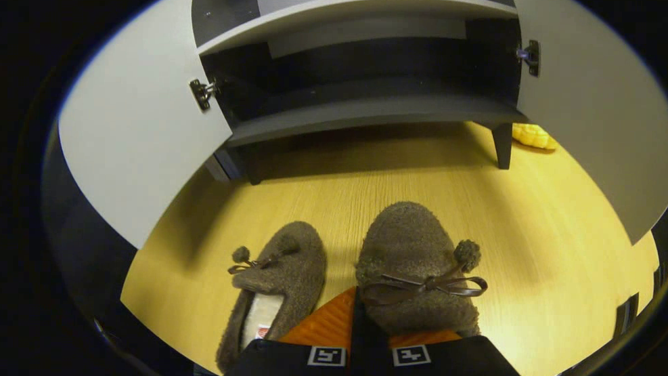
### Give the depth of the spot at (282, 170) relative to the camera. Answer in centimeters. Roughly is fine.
44cm.

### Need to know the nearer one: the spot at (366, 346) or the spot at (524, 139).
The spot at (366, 346).

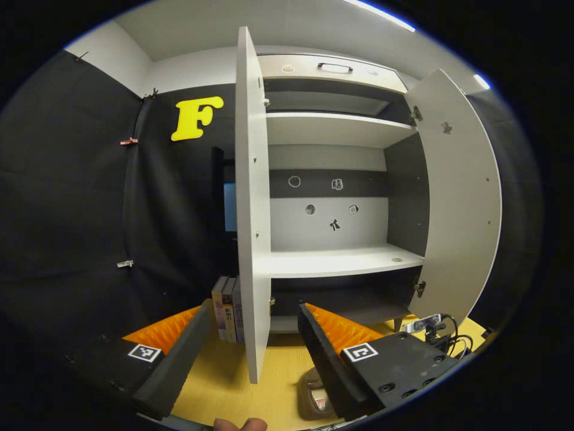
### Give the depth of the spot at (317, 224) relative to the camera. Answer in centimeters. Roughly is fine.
74cm.

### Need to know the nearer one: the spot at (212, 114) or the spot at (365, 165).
The spot at (365, 165).

